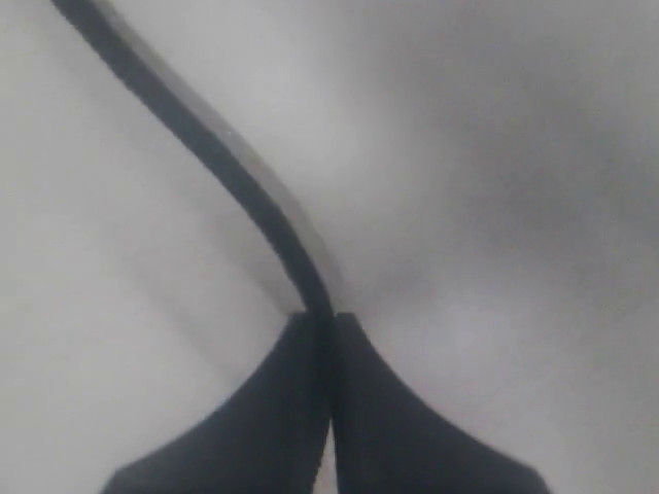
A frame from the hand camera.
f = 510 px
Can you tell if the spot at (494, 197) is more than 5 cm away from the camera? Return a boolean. True
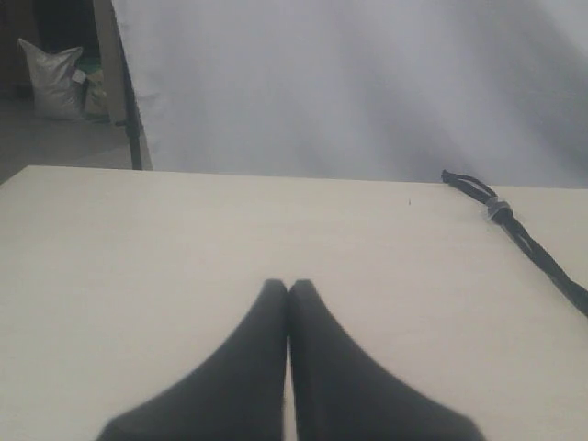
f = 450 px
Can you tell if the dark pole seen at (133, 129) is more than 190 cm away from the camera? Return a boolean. False
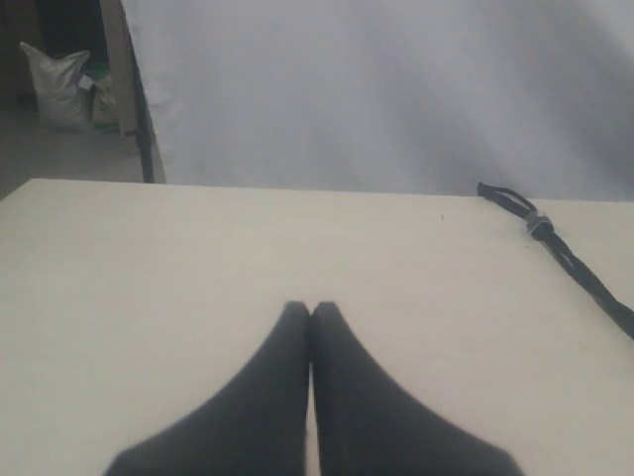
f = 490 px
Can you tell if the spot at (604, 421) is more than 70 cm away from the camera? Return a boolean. False
